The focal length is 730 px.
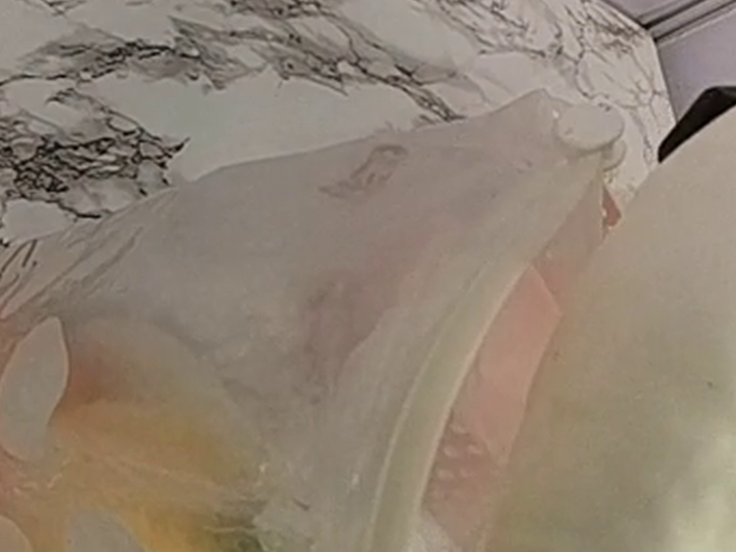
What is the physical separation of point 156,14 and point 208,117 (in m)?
0.064

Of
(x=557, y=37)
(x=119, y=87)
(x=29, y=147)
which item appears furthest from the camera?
(x=557, y=37)

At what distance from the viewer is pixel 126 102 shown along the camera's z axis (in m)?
0.334

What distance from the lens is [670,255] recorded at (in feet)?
0.270

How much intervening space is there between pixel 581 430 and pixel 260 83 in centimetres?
33.9

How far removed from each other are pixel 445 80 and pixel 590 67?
0.226 m

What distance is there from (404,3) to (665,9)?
1.508 ft

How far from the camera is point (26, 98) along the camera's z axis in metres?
0.301

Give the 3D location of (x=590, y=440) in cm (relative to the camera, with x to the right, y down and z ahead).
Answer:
(2.8, 2.1, 8.8)

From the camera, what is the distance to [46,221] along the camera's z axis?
29.5 centimetres

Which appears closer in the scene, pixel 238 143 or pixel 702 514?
pixel 702 514

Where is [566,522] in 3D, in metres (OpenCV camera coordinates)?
(0.026, 0.033, 0.090)

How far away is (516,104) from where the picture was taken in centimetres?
54.2

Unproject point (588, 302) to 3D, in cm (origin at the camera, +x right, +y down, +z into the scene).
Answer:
(2.9, 0.4, 9.3)

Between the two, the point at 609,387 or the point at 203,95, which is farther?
the point at 203,95

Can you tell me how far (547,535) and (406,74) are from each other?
41.6 cm

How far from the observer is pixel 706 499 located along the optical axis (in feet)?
0.252

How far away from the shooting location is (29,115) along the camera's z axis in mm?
299

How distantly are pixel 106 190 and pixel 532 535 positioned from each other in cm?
27.5

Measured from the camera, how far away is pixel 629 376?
0.084 metres

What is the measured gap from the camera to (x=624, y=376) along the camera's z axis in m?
0.084

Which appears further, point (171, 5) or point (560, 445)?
point (171, 5)

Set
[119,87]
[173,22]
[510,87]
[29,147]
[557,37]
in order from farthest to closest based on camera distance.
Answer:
[557,37]
[510,87]
[173,22]
[119,87]
[29,147]
